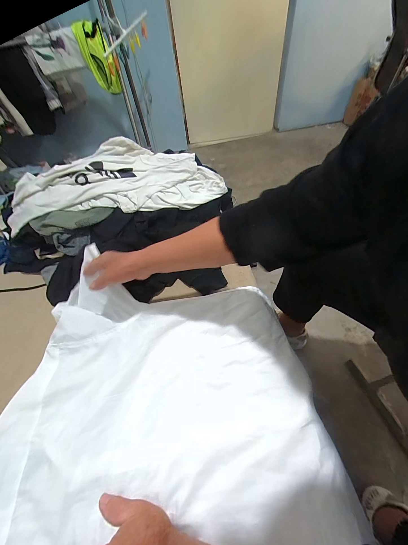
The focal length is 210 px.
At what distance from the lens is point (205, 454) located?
0.331 m

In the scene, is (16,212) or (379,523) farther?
(16,212)

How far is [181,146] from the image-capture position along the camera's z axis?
199.9 cm

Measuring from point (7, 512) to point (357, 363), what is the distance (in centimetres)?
90.6

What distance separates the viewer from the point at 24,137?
1230 mm

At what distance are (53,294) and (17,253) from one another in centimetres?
21.8

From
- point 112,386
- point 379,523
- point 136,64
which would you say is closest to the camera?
point 112,386

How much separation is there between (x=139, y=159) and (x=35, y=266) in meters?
0.465

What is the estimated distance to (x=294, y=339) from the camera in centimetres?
73.0

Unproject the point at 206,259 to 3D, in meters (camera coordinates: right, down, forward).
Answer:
(0.004, -0.024, 0.390)

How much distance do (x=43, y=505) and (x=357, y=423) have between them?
775 mm

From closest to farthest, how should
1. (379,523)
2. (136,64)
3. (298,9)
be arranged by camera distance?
(379,523)
(136,64)
(298,9)

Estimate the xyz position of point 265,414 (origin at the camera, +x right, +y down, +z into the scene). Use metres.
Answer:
(0.107, 0.245, 0.358)

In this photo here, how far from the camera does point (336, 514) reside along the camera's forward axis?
0.290 m

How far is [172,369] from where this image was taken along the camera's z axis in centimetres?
41.8

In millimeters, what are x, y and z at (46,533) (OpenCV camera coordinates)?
(-225, 371, 296)

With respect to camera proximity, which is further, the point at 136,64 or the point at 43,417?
the point at 136,64

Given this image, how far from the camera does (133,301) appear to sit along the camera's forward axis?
46.7 cm

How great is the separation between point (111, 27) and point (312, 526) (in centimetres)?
163.5

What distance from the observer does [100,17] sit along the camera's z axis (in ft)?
2.940

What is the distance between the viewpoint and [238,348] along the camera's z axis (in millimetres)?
434

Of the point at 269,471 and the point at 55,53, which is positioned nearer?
the point at 269,471

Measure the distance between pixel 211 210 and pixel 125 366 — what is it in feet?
1.642
